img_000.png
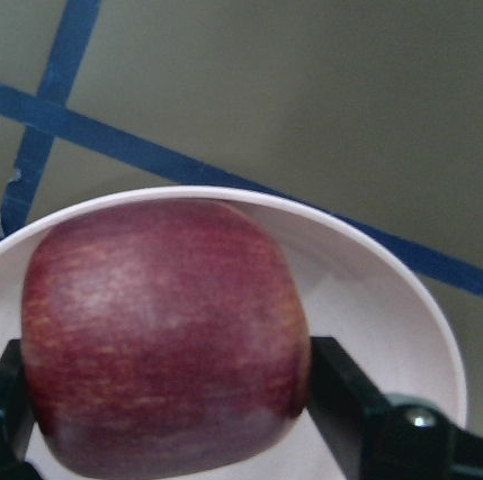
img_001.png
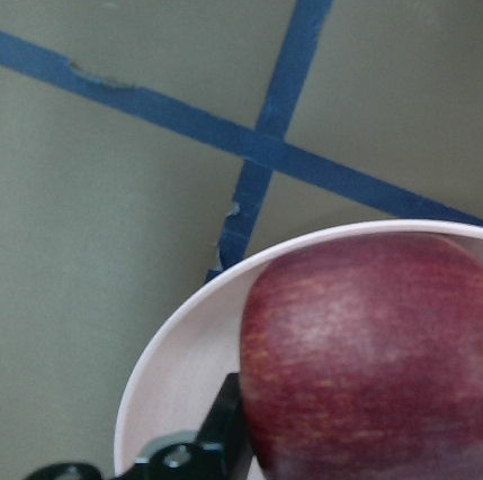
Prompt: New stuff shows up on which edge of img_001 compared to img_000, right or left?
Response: left

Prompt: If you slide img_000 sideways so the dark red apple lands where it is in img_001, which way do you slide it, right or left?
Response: right

